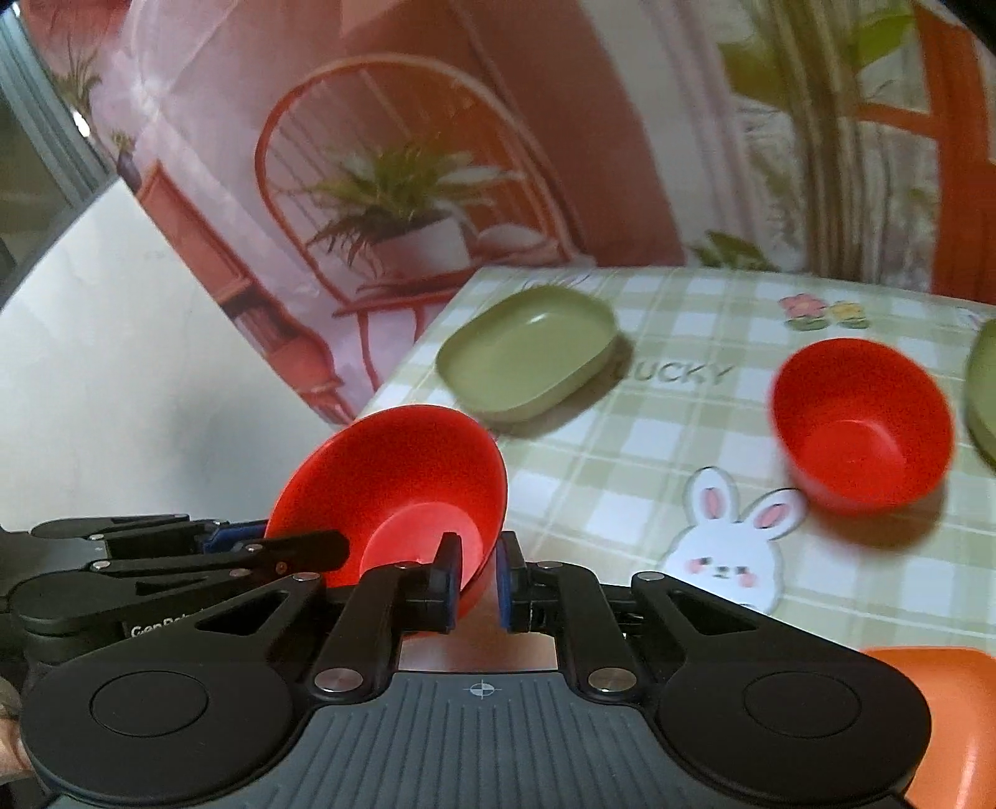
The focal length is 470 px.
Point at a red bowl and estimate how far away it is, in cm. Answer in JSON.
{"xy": [863, 422], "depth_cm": 21.7}
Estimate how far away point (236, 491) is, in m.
1.149
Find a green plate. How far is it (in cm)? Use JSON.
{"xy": [527, 352], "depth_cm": 41.0}
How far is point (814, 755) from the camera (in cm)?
3.4
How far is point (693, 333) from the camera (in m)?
0.345
